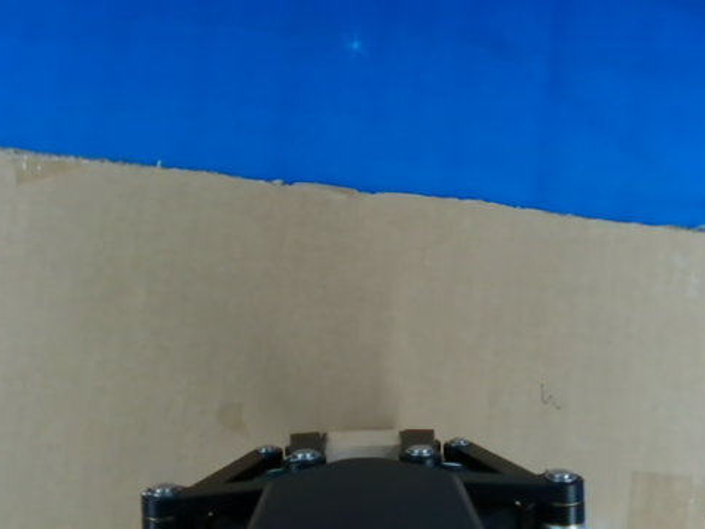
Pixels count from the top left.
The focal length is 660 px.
- What is the distance between the camera and the spot at (30,315), in cm?
- 29.5 centimeters
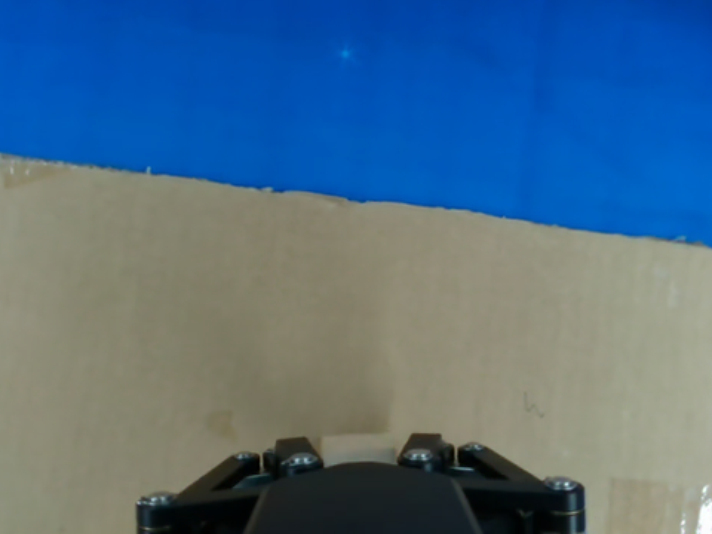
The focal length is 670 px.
- What is the distance between the camera and the spot at (604,83), in cm?
- 31.3 centimeters
